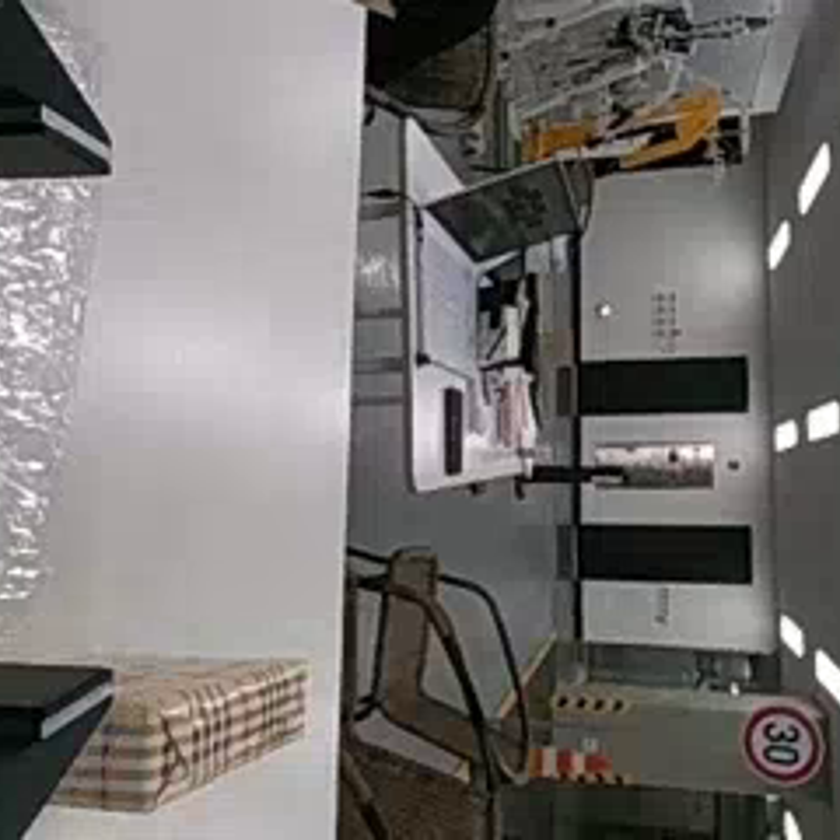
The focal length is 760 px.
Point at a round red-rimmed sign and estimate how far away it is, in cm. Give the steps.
Location: (782, 743)
Endpoints: (743, 747), (824, 747)
Size in the image = 824 - 743 = 81 px
Physical size ≈ 44.3 cm
Distance from the camera = focal length × physical size / size in the image = 760 × 44.3 / 81 = 415.7 cm
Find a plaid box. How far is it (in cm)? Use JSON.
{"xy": [201, 715], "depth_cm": 23.7}
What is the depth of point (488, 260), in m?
1.56
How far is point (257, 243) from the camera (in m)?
0.50
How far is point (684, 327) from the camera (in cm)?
907.3
